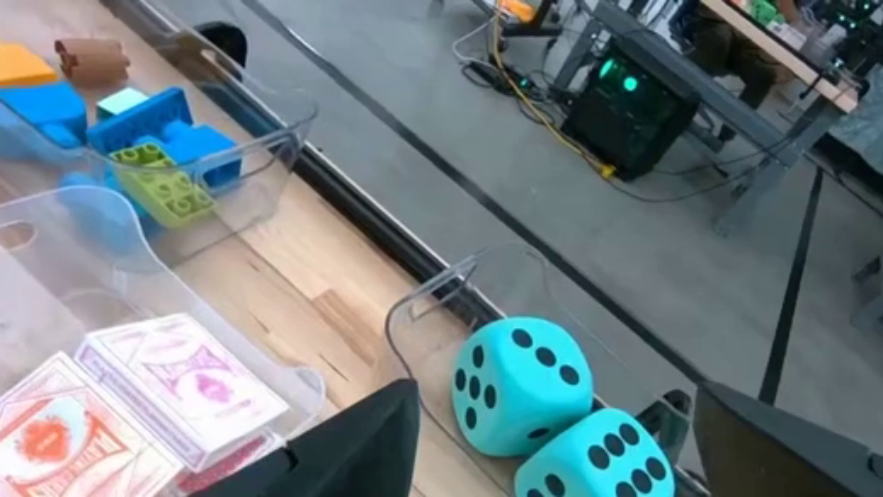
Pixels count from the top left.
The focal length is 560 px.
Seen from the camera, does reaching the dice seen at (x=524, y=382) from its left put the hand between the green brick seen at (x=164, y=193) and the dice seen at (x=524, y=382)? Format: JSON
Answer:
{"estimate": "yes"}
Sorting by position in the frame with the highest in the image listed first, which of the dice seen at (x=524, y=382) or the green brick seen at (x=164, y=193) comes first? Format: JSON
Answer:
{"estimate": "the green brick"}
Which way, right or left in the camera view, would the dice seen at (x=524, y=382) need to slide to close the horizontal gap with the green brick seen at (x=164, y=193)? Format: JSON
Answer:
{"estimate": "left"}
